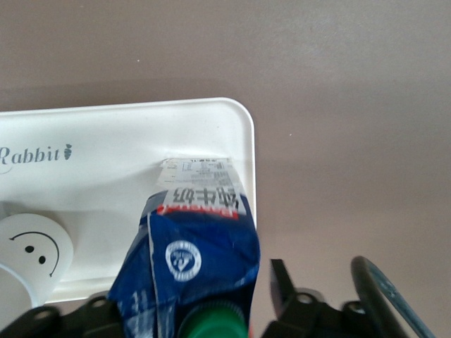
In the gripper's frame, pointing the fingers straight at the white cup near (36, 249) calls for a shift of 16.8 cm left and 2.6 cm down.
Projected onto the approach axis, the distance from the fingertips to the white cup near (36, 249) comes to 9.1 cm.
